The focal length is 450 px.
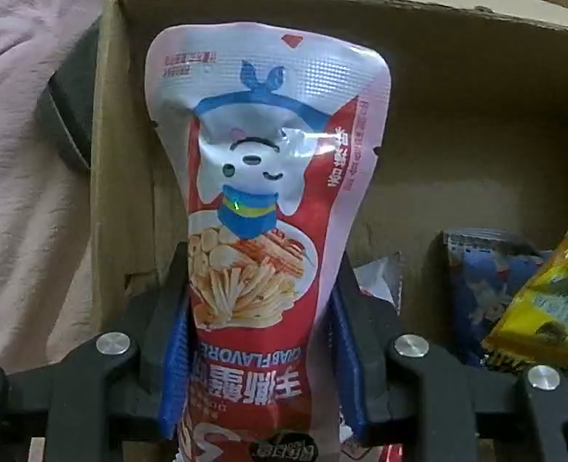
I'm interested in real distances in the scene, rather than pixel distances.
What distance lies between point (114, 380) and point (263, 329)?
32 millimetres

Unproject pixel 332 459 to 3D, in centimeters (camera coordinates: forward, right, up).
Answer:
(10.4, 1.3, -5.9)

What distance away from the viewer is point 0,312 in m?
0.195

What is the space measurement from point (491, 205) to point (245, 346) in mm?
194

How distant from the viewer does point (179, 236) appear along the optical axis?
206 mm

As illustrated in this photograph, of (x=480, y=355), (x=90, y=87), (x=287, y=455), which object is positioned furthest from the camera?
(x=90, y=87)

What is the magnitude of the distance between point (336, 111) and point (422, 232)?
153mm

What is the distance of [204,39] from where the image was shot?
88 millimetres

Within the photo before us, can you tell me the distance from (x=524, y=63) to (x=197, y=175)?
0.521 feet

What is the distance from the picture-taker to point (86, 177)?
0.228m

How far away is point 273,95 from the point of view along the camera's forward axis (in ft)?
0.285

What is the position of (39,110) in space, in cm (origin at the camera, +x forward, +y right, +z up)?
(22.5, -14.2, 6.5)

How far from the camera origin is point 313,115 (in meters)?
0.089

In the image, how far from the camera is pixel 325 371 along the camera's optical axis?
0.100m

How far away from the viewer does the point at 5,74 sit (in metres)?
0.244

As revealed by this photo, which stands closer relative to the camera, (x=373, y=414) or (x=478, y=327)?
(x=373, y=414)

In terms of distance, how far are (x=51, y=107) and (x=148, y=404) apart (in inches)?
8.13

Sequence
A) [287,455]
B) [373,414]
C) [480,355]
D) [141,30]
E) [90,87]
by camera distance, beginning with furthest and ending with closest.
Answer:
[90,87]
[480,355]
[141,30]
[287,455]
[373,414]

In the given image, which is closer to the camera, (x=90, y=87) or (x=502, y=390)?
(x=502, y=390)

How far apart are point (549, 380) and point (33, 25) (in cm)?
35.1

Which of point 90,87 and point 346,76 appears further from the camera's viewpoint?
point 90,87

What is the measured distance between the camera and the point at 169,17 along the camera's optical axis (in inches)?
4.79

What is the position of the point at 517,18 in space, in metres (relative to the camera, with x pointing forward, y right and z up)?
(0.132, 0.086, 0.072)
